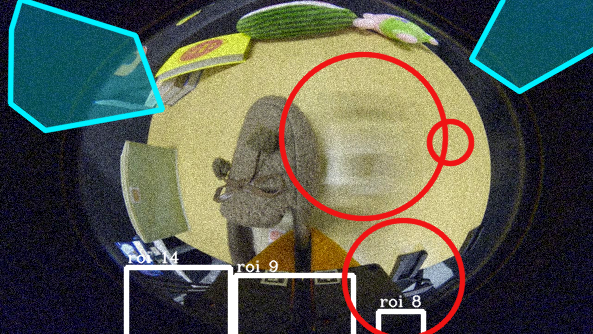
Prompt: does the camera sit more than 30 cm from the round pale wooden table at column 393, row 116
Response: nope

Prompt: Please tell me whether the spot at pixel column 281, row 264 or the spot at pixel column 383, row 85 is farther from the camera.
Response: the spot at pixel column 383, row 85

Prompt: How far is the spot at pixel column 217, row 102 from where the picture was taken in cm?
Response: 26.9 cm

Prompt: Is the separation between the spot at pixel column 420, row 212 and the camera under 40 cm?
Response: yep

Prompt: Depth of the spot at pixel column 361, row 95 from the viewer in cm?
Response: 18.3 cm

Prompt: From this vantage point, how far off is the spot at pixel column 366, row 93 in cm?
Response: 18.0 cm

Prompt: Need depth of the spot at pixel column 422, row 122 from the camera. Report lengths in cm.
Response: 15.2 cm

